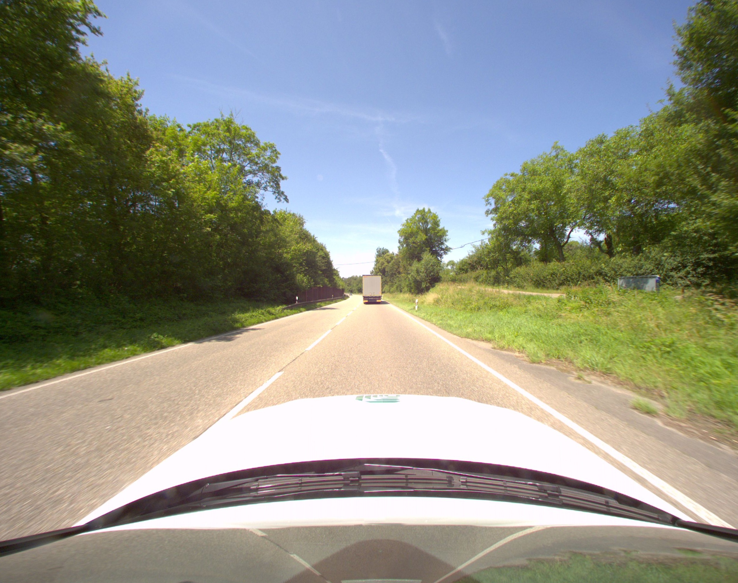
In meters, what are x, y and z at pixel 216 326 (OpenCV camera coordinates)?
(-6.31, 1.45, 11.06)

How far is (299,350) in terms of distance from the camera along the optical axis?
24.1ft

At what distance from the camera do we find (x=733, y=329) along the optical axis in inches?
177

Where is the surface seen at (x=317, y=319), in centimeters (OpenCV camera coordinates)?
(-337, 175, 1654)

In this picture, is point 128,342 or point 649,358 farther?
point 128,342

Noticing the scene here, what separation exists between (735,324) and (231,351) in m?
10.3

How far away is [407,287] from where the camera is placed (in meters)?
57.5

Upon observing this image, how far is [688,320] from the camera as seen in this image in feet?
18.6

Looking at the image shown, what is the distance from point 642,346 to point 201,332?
12745 millimetres

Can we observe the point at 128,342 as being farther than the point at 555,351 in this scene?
Yes

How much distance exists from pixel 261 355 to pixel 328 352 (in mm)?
1636

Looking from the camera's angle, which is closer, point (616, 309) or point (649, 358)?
point (649, 358)

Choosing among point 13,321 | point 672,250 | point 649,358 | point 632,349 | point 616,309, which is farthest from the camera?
point 672,250

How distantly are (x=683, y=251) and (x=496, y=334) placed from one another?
1712 cm

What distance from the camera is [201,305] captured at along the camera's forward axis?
54.5 ft

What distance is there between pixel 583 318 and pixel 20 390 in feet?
39.9

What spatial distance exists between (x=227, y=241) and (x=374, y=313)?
46.1 feet

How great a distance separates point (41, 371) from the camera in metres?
5.34

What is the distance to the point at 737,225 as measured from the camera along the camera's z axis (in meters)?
5.86

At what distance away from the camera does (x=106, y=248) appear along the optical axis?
35.5 feet

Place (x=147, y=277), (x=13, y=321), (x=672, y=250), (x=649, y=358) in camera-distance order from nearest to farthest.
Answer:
(x=649, y=358)
(x=13, y=321)
(x=147, y=277)
(x=672, y=250)

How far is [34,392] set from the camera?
455cm

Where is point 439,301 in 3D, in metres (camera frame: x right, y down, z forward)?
(5.89, 1.01, 24.93)
